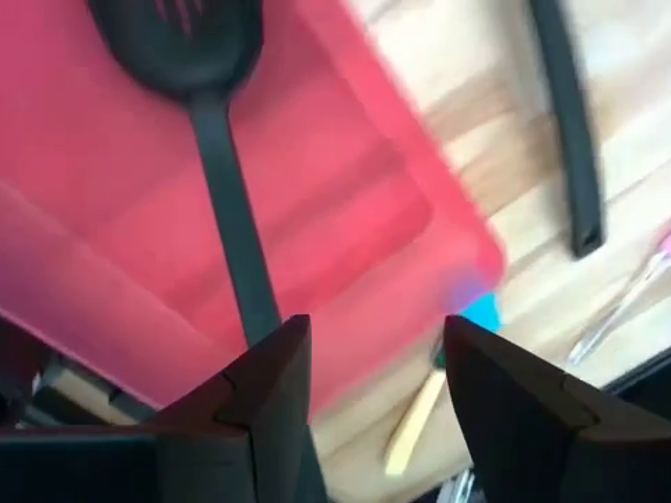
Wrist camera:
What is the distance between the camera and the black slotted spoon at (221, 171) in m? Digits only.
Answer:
0.200
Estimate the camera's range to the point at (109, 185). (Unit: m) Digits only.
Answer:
0.242
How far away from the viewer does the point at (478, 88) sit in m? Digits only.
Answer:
0.255
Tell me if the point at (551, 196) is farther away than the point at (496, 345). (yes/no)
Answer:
yes
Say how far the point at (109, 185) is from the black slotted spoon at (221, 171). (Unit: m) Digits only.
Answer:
0.081
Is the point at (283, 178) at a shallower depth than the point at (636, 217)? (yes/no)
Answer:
yes
